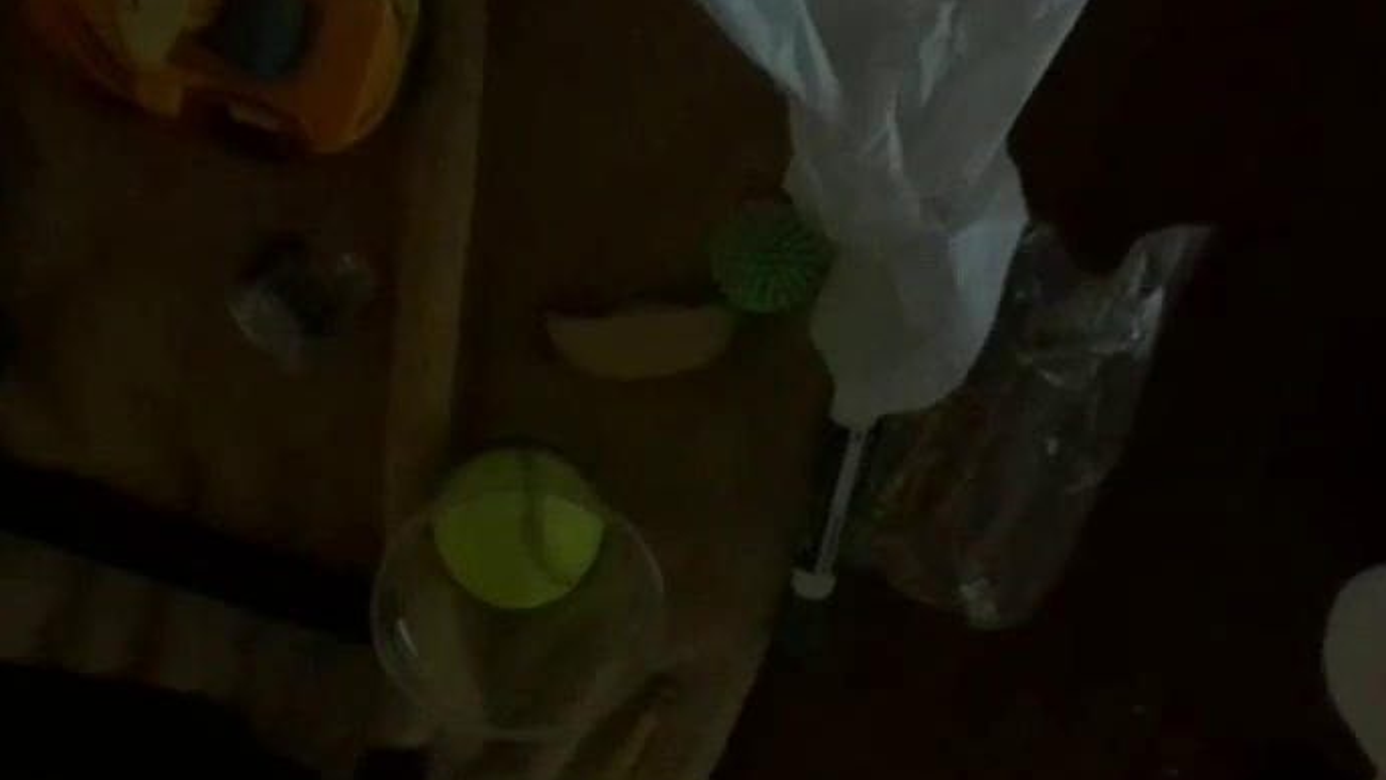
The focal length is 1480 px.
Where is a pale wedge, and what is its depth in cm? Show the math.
Position in the image: (645, 342)
Edges: (554, 349), (731, 335)
Size in pixels = sqrt((731 - 554)^2 + (349 - 335)^2) = 178 px
Actual size: about 6.3 cm
Distance = focal length * actual size / size in pixels = 1480 * 6.3 / 178 = 52.4 cm
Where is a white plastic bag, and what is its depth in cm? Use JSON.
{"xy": [902, 128], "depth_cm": 46.2}
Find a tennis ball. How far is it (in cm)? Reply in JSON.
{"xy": [514, 520], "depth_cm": 51.4}
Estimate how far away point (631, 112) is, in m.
0.496
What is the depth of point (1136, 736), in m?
0.646
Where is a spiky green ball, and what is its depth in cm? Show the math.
Position in the image: (770, 255)
Edges: (725, 305), (806, 223)
Size in pixels = sqrt((806 - 725)^2 + (305 - 223)^2) = 115 px
Actual size: about 3.8 cm
Distance = focal length * actual size / size in pixels = 1480 * 3.8 / 115 = 48.9 cm
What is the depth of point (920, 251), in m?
0.483
